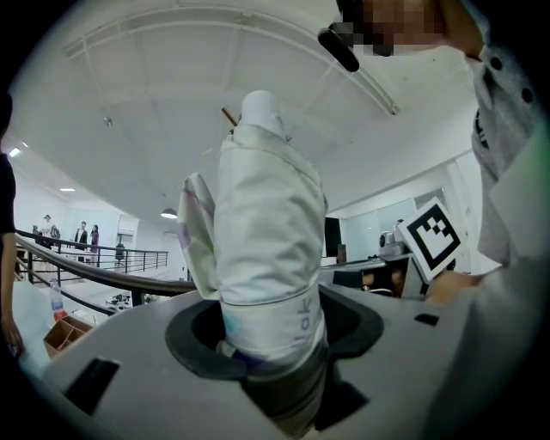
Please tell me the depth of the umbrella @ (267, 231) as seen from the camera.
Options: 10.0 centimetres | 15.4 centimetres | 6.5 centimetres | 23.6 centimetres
6.5 centimetres
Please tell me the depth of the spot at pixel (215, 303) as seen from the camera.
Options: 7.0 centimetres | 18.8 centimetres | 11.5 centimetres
7.0 centimetres
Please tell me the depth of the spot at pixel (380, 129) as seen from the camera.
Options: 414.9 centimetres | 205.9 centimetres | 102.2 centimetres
205.9 centimetres
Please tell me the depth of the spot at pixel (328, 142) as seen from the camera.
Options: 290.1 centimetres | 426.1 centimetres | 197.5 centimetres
290.1 centimetres
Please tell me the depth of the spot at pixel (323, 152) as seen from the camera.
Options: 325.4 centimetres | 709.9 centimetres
325.4 centimetres
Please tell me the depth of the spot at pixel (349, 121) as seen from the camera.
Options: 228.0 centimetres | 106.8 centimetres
228.0 centimetres
